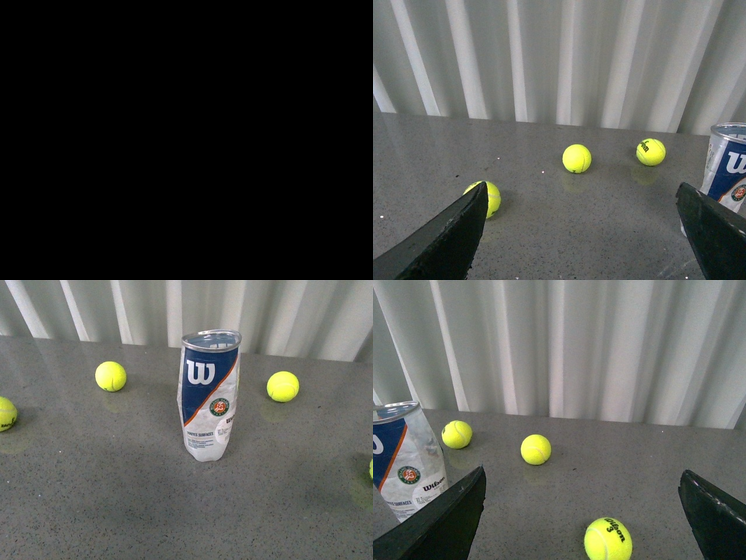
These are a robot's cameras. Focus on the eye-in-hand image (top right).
- Determine whether the can at column 727, row 166 is within 70 centimeters of the end-effector fingertips.
- yes
